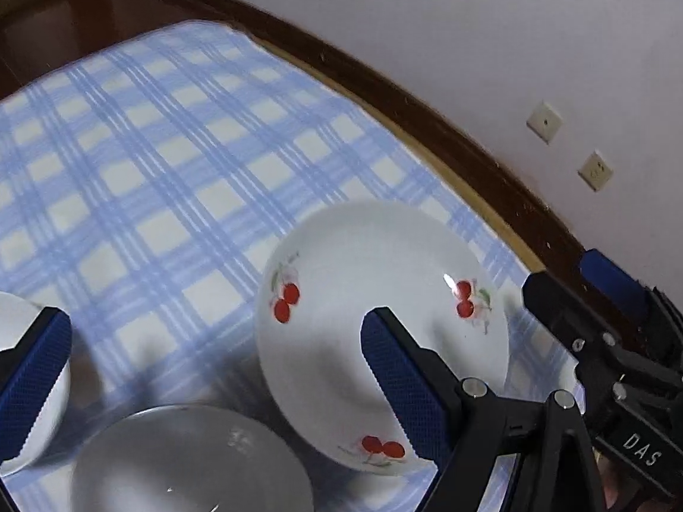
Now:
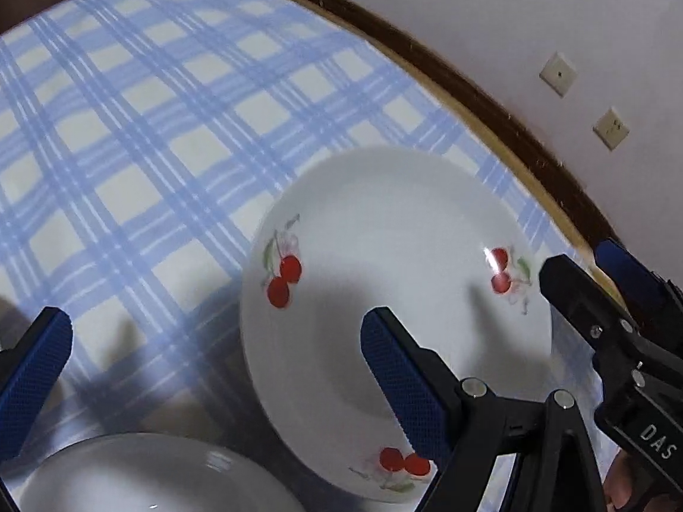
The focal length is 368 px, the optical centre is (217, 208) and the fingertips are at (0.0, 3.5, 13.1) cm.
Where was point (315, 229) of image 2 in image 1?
[311, 263]
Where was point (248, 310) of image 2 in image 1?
[260, 325]
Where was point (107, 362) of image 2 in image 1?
[144, 363]
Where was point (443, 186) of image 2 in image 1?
[418, 231]
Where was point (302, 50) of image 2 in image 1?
[304, 116]
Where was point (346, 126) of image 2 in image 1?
[339, 183]
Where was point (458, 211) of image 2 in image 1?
[428, 252]
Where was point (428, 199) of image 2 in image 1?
[404, 242]
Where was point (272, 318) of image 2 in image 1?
[278, 330]
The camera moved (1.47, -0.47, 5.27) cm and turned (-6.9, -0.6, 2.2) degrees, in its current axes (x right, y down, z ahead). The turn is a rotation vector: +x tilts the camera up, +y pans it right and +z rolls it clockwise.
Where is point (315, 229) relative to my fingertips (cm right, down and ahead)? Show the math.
Match in image 1: (311, 263)
Lens distortion: too large to triangulate
Estimated depth ≈ 18.7 cm
Right of the camera = (x − centre x) × depth / focal length = (315 − 217) × 18.7 / 368 = 5.0 cm
Down from the camera = (y − centre y) × depth / focal length = (229 − 208) × 18.7 / 368 = 1.1 cm
Offset = (right, down, depth) − fingertips = (5.0, 1.1, 18.7) − (0.0, 3.5, 13.1) = (5.0, -2.4, 5.6) cm
Would closing now pinch that exact spot? no
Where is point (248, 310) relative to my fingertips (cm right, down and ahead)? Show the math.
Match in image 1: (260, 325)
Lens distortion: too large to triangulate
Estimated depth ≈ 14.7 cm
Right of the camera = (x − centre x) × depth / focal length = (248 − 217) × 14.7 / 368 = 1.2 cm
Down from the camera = (y − centre y) × depth / focal length = (310 − 208) × 14.7 / 368 = 4.1 cm
Offset = (right, down, depth) − fingertips = (1.2, 4.1, 14.7) − (0.0, 3.5, 13.1) = (1.2, 0.6, 1.6) cm
Would closing now pinch that exact spot? maybe
